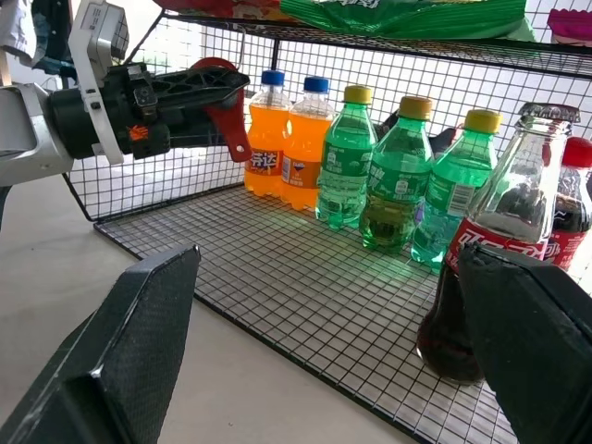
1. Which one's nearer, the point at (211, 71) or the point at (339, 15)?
the point at (339, 15)
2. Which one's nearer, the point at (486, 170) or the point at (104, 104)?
the point at (104, 104)
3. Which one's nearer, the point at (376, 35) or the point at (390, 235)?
the point at (376, 35)
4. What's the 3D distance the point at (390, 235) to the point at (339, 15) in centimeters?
approximately 22.4 cm
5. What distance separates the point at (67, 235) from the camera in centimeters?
approximately 35.1 cm
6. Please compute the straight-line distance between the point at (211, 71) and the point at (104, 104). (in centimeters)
approximately 8.1 cm
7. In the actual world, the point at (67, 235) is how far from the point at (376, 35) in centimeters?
approximately 32.7 cm
